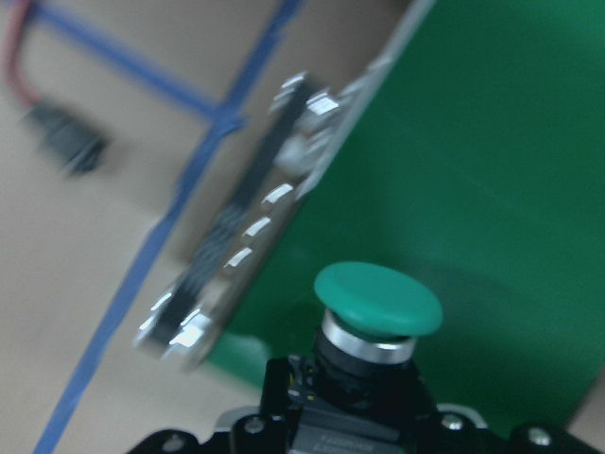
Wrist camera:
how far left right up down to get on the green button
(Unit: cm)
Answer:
right 0.8 and up 4.0
